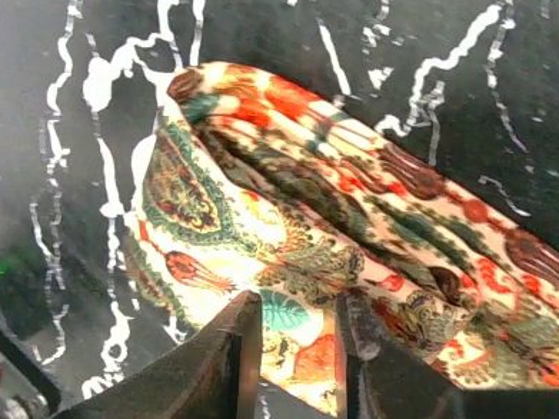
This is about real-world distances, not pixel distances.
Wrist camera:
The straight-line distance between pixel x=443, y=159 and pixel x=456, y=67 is 2.2 centimetres.
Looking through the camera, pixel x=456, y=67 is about 13.4 centimetres away.
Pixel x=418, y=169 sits 14.7 centimetres from the camera.
